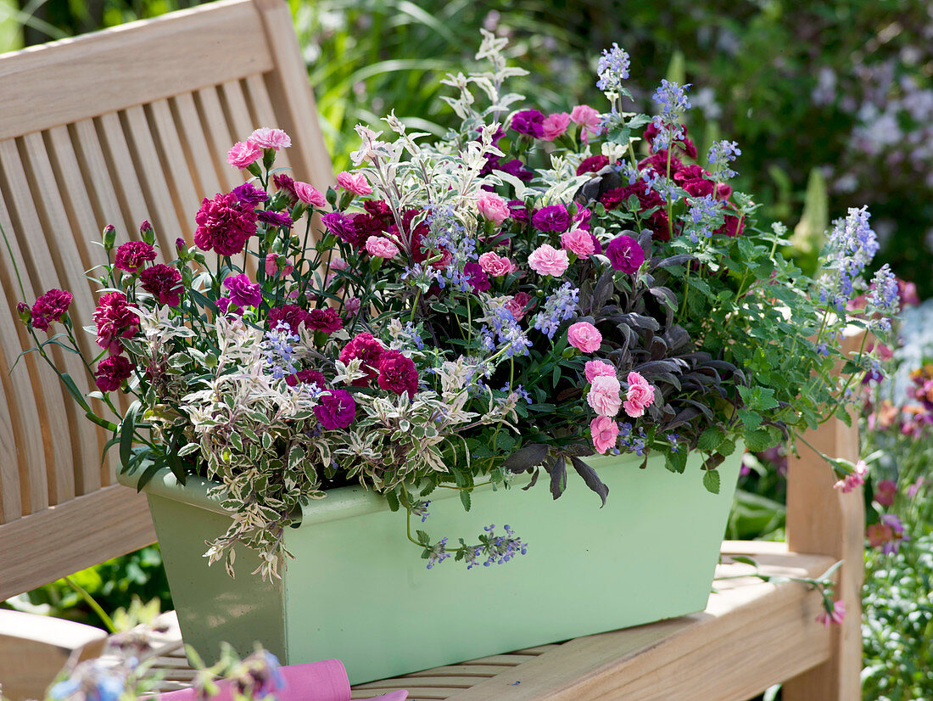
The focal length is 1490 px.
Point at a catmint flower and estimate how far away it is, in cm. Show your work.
Location: (848, 257)
Opposite edges: (833, 305), (863, 207)
Span in pixels = √((863 - 833)² + (305 - 207)²) = 102 px
Actual span ≈ 8.0 cm
Depth = focal length · actual span / span in pixels = 1490 · 8.0 / 102 = 116.9 cm
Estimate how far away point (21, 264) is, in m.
1.23
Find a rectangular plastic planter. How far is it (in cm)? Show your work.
Location: (447, 599)
Opposite edges: (171, 595), (717, 543)
Span in pixels = √((717 - 171)² + (595 - 543)²) = 548 px
Actual span ≈ 39.3 cm
Depth = focal length · actual span / span in pixels = 1490 · 39.3 / 548 = 106.9 cm
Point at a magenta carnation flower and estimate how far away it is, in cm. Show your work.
Location: (224, 225)
Opposite edges: (201, 249), (243, 204)
Span in pixels = √((243 - 201)² + (249 - 204)²) = 62 px
Actual span ≈ 3.9 cm
Depth = focal length · actual span / span in pixels = 1490 · 3.9 / 62 = 93.7 cm
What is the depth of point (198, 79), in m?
1.39
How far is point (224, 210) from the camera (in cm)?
95.4
